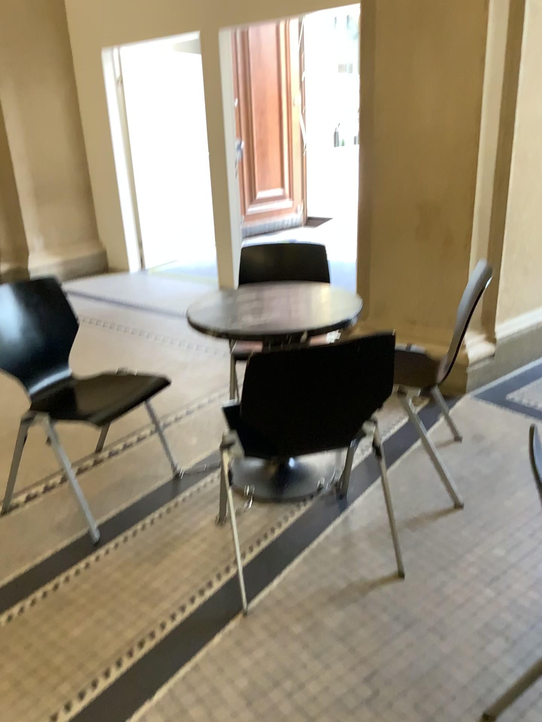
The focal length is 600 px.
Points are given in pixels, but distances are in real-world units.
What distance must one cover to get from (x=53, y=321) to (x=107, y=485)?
687 mm

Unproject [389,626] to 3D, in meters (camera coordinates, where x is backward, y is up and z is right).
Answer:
(-1.70, -0.76, 0.33)

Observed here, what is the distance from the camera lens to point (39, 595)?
188 centimetres

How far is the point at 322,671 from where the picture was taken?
5.14 ft

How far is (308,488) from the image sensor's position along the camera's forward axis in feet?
7.66

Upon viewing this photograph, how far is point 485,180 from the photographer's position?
9.41 feet

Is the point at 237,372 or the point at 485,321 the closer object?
the point at 237,372

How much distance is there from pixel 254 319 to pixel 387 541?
34.8 inches

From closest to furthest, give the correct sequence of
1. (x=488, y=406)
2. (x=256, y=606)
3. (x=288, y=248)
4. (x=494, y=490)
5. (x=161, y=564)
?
(x=256, y=606) → (x=161, y=564) → (x=494, y=490) → (x=288, y=248) → (x=488, y=406)

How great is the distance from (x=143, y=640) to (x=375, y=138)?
8.20 feet

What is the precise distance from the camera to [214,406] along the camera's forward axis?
10.3ft

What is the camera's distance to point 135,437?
2.80 m

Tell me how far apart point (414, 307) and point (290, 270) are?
33.0 inches

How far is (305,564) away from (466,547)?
1.78 feet

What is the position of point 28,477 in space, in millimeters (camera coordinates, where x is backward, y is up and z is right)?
(-2578, -506, -1048)

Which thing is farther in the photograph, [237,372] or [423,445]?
[237,372]

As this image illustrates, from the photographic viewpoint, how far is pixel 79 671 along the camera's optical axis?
1.60 metres

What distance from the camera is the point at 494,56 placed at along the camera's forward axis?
2.65m

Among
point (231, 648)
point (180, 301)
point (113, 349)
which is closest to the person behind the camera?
point (231, 648)

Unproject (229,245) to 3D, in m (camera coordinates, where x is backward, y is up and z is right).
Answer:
(-2.87, 0.54, -0.21)

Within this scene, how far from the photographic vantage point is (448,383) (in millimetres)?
3057

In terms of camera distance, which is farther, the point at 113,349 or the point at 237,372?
the point at 113,349

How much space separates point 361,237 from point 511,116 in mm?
938
